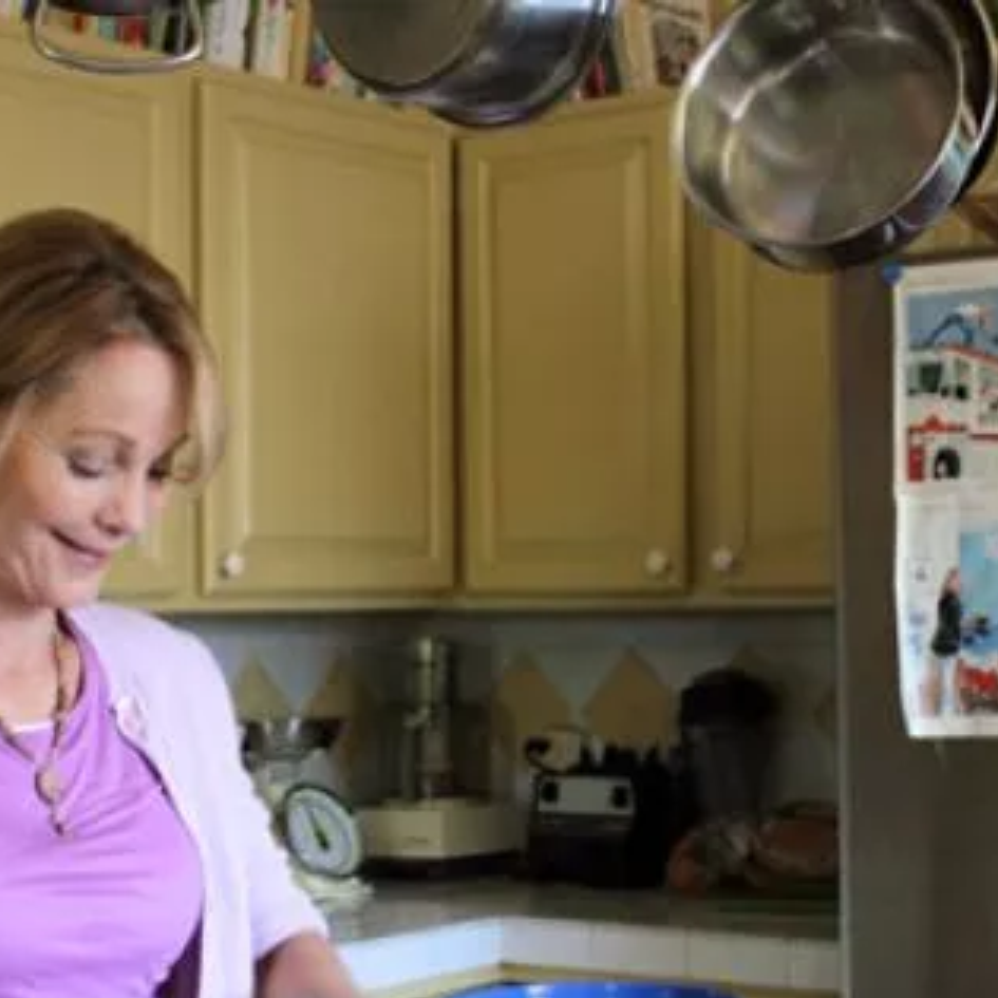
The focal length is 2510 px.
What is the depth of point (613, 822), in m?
3.842
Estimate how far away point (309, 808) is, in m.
3.699
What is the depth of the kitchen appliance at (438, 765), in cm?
406.2
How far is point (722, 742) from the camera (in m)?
3.918
